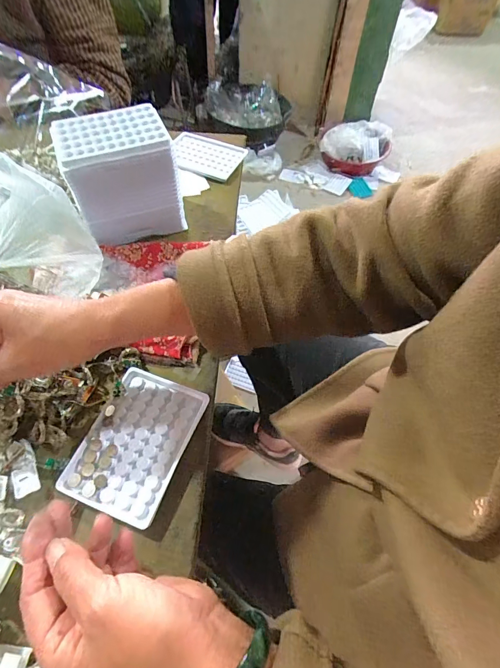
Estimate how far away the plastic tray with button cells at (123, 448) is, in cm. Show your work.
Endpoints: (162, 378), (99, 511)
Physical span ≈ 14.4 cm
Apparent span = sqrt((162 - 99)^2 + (511 - 378)^2) = 147 px
Focal length ≈ 350 px
Distance from the camera = focal length * physical span / apparent span = 350 * 14.4 / 147 = 34.3 cm
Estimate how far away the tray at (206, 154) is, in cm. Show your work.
Endpoints: (173, 140), (242, 163)
Physical span ≈ 12.6 cm
Apparent span = sqrt((242 - 173)^2 + (163 - 140)^2) = 73 px
Distance from the camera = focal length * physical span / apparent span = 350 * 12.6 / 73 = 60.4 cm
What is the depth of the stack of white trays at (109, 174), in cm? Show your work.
Endpoints: (106, 111), (132, 242)
Physical span ≈ 17.2 cm
Apparent span = sqrt((132 - 106)^2 + (242 - 111)^2) = 134 px
Distance from the camera = focal length * physical span / apparent span = 350 * 17.2 / 134 = 44.9 cm
